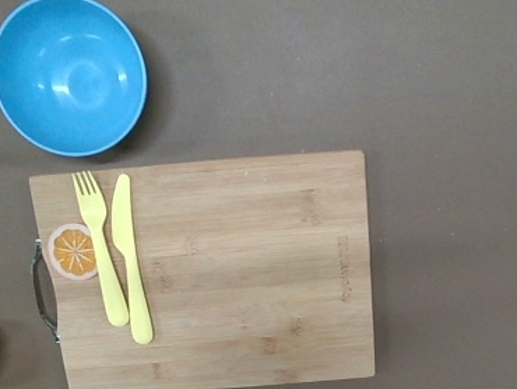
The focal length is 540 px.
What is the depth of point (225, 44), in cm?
51.3
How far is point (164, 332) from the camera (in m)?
0.564
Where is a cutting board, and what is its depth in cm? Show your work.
Pixel: (252, 244)
Opposite edges: (53, 286), (369, 263)
Size in pixels = √((369 − 53)² + (286 − 263)²) = 317 px
Physical size ≈ 32.3 cm
Distance from the camera = focal length × physical size / size in pixels = 540 × 32.3 / 317 = 55.0 cm
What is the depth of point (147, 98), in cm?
52.3
